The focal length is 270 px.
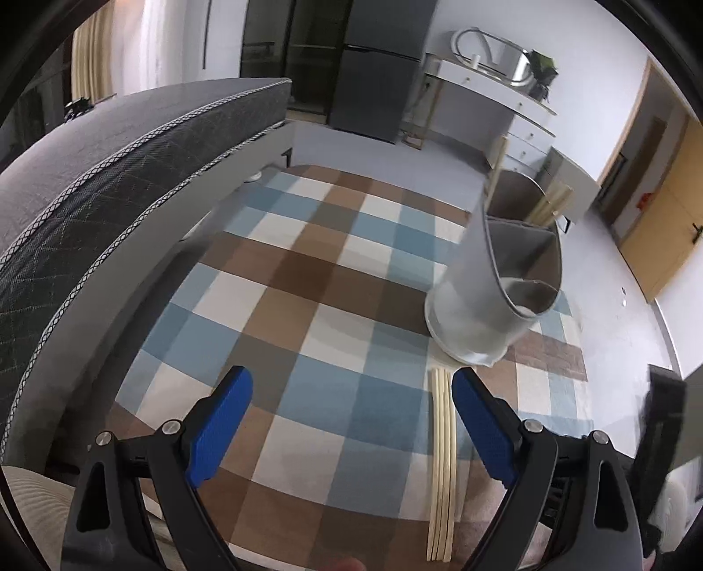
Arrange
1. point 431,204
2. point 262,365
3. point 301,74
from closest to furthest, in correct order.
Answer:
point 262,365 → point 431,204 → point 301,74

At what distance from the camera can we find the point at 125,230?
40.9 centimetres

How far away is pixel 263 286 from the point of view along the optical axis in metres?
0.285

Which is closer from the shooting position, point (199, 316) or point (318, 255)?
point (199, 316)

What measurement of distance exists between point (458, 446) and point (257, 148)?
3.128 feet

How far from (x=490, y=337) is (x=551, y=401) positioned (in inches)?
6.34

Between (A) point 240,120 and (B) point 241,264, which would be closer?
(B) point 241,264

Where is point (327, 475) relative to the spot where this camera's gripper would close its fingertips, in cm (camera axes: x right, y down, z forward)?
(-1.9, 10.6, 5.4)

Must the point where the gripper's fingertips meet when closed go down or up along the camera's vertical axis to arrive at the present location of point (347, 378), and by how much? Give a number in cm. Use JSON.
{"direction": "down", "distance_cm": 3.7}

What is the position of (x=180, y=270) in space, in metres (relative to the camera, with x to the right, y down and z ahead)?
(-0.499, -0.087, 0.679)

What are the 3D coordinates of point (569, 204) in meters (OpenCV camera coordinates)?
(0.214, -0.094, 0.188)

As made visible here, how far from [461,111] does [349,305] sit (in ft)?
7.247

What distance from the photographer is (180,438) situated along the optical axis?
62mm

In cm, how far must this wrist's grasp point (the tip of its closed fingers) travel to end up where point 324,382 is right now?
11.3

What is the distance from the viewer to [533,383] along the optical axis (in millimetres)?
269

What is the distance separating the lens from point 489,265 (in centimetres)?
18.6

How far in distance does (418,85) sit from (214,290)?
6.381 feet

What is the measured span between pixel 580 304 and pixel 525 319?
4.165 feet

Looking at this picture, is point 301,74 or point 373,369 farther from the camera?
point 301,74

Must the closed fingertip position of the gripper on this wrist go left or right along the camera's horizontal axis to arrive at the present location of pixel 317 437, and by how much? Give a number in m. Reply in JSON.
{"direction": "left", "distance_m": 0.027}

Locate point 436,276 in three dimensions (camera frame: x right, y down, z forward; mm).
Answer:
(113, -31, 346)

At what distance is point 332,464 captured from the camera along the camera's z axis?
0.191 m

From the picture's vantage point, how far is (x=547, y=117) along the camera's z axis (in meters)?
1.100

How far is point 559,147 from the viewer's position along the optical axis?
143.9cm

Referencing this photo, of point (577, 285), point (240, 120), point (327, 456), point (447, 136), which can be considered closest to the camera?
point (327, 456)

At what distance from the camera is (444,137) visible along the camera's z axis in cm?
183.8

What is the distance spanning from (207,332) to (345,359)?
0.139 m
